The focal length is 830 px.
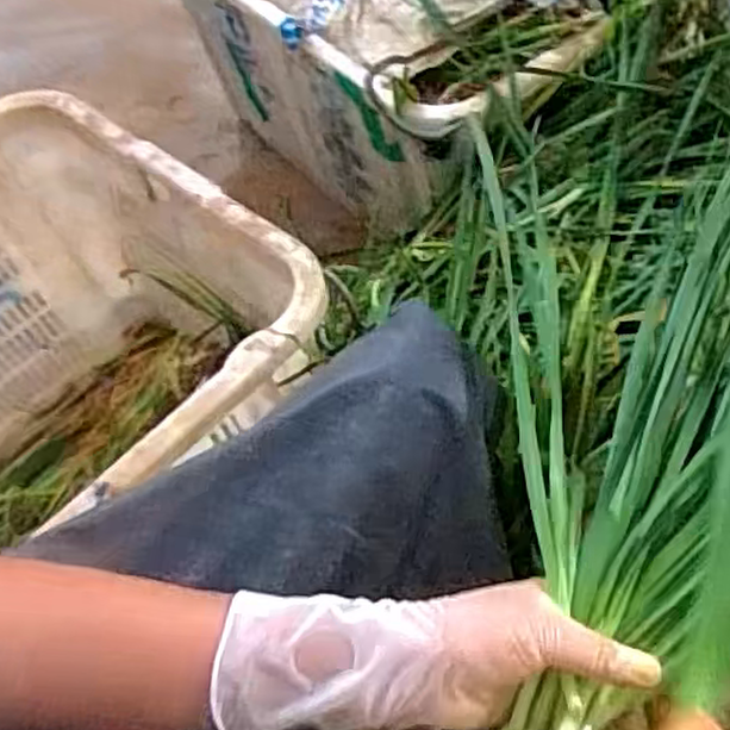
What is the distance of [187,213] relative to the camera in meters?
0.83

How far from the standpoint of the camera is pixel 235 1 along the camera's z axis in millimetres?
947

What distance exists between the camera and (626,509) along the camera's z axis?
1.422 feet

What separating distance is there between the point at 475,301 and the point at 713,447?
0.38m

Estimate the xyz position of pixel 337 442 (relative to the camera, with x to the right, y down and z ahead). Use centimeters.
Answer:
(-1.1, 4.4, 50.4)

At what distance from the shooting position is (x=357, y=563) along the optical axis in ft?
1.60

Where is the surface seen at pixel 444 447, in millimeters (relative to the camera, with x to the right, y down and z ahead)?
(53, 49, 508)

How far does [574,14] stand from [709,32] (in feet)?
0.47

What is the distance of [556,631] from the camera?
0.40 metres

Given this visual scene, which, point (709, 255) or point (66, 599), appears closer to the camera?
point (66, 599)

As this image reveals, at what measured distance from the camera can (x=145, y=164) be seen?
0.82 metres

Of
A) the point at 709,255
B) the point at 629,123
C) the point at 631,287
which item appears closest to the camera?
the point at 709,255

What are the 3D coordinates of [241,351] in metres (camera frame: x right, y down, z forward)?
(-0.090, -0.012, 0.689)

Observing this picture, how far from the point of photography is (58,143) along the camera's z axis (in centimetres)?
91.2

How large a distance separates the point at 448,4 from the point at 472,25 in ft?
0.11

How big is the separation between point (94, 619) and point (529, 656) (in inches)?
8.14

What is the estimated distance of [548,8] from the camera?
0.85 metres

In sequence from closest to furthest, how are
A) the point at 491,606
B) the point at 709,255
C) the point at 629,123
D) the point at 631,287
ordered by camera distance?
the point at 491,606 → the point at 709,255 → the point at 631,287 → the point at 629,123

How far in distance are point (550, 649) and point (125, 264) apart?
0.78 m

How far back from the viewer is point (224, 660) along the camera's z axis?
422 millimetres

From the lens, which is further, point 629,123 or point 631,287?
point 629,123

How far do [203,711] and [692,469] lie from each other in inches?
10.63

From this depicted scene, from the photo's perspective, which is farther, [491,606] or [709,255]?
[709,255]
